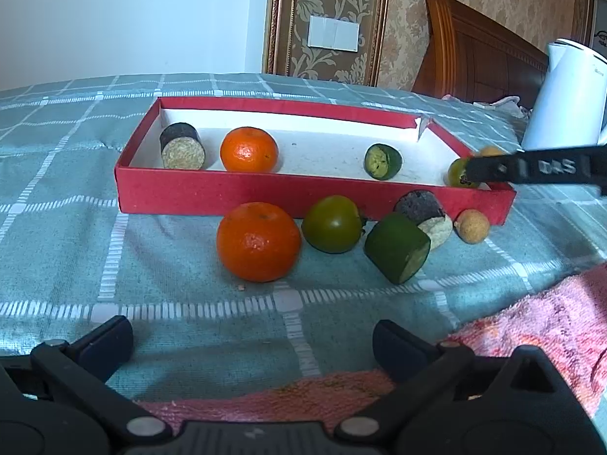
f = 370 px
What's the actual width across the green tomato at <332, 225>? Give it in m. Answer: roughly 0.033 m
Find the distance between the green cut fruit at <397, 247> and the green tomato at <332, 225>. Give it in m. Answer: approx 0.039 m
